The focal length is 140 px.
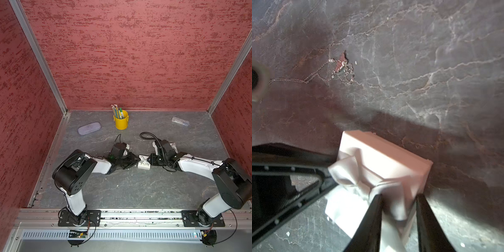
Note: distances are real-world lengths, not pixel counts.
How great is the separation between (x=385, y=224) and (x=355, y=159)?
0.048 m

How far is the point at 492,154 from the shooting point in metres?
0.091

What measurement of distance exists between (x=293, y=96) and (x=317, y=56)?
72 mm

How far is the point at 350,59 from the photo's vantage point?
169mm

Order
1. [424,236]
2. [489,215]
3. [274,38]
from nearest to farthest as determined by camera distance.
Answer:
[424,236] < [489,215] < [274,38]

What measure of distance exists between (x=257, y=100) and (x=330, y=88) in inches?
2.79

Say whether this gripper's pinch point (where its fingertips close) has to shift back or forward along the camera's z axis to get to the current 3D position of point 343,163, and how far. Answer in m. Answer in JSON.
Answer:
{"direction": "forward", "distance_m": 0.018}

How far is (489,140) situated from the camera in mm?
92

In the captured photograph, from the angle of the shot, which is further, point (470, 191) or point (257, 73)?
point (257, 73)

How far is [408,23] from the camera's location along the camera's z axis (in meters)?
0.128

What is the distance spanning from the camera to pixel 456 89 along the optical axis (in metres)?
0.105

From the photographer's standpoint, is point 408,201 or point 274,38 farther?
point 274,38

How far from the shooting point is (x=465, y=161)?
3.99 inches

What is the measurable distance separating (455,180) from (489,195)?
0.079ft

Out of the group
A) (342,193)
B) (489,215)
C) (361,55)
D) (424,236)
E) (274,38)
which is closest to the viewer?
(424,236)

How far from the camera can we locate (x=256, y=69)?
0.433ft

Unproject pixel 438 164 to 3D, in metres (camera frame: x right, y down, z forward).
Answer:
(0.051, 0.030, 0.113)

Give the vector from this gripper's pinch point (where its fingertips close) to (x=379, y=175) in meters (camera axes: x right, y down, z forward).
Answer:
(-0.013, -0.016, 0.007)

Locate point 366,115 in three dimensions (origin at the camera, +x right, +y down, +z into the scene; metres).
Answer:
(-0.012, -0.010, 0.156)

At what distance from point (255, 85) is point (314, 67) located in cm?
8.4

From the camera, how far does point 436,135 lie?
11.4cm

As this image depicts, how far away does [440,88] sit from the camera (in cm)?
11.2

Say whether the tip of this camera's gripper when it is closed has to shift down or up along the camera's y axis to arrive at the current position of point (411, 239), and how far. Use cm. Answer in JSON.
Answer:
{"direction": "down", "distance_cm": 4.7}

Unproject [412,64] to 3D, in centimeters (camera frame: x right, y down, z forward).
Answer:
(3.2, -5.2, 12.6)

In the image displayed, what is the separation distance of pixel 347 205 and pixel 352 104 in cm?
9.6

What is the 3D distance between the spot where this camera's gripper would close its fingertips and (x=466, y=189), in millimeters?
54

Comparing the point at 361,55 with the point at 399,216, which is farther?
the point at 361,55
